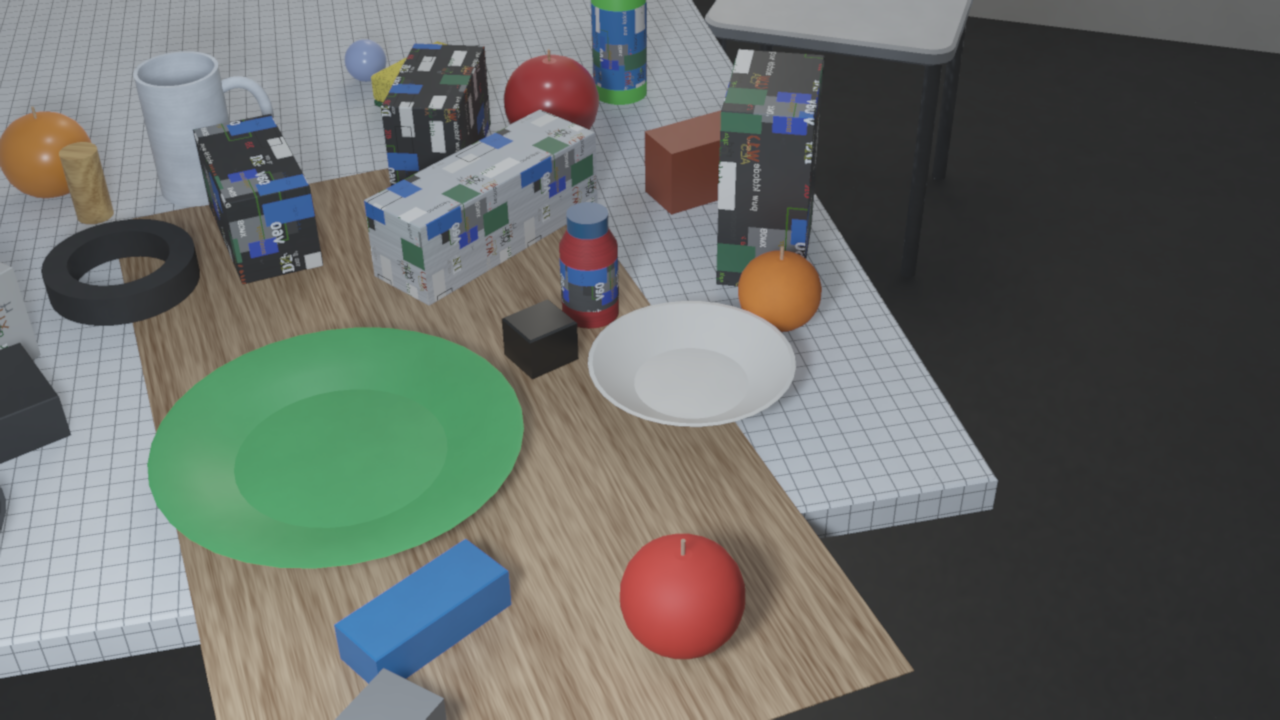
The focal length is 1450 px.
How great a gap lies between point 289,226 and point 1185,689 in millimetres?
1397

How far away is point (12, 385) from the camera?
963 millimetres

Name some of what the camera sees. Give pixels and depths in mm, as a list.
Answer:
- mug (185, 115): 1162 mm
- plate (691, 363): 1026 mm

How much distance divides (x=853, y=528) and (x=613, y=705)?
0.734 feet

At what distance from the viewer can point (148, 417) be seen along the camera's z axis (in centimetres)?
99.0

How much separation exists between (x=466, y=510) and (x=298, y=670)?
0.140 metres

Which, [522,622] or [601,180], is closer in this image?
[522,622]

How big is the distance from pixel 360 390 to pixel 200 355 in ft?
0.434

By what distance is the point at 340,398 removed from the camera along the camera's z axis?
0.997 metres

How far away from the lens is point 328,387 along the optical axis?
1005 mm

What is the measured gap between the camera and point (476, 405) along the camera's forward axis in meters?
0.976

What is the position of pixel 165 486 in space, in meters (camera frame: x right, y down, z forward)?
(-0.297, 0.079, 0.906)

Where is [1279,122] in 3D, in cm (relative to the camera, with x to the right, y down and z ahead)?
(140.8, -52.3, 318.4)

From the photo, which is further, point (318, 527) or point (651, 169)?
point (651, 169)

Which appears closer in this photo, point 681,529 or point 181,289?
point 681,529

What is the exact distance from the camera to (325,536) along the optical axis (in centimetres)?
88.3

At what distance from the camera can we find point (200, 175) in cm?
119.6

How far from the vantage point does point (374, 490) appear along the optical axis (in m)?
0.922
